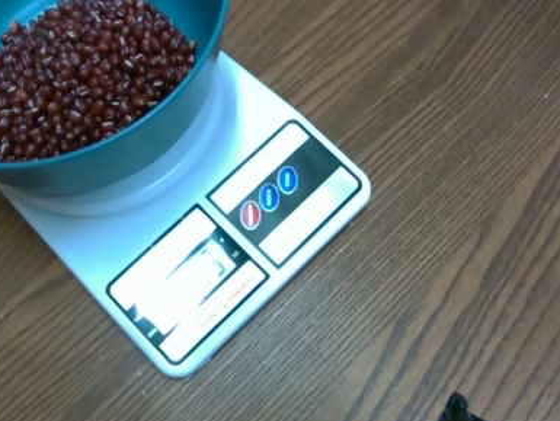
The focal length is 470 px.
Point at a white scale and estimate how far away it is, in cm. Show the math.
Position in the image: (185, 242)
Endpoints: (87, 289), (289, 104)
Size in pixels = sqrt((289 - 87)^2 + (289 - 104)^2) = 274 px
Real size: about 15.2 cm
Depth = focal length * real size / size in pixels = 470 * 15.2 / 274 = 26.1 cm
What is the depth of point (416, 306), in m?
0.251
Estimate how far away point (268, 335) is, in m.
0.253
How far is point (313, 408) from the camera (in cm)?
24.0
